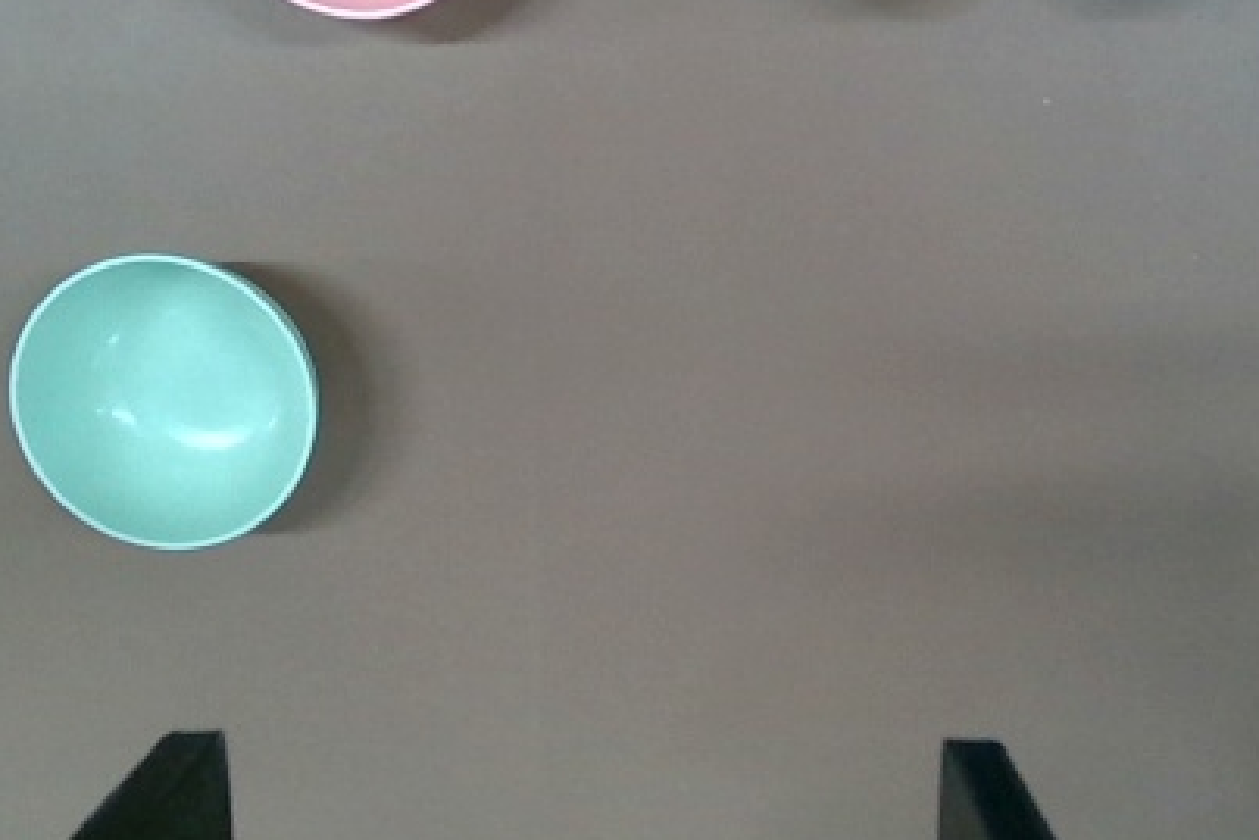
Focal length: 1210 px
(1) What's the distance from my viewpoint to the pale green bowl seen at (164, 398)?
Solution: It's about 58.0 centimeters away.
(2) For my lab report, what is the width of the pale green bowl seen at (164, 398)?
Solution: Maybe 13.3 centimeters.
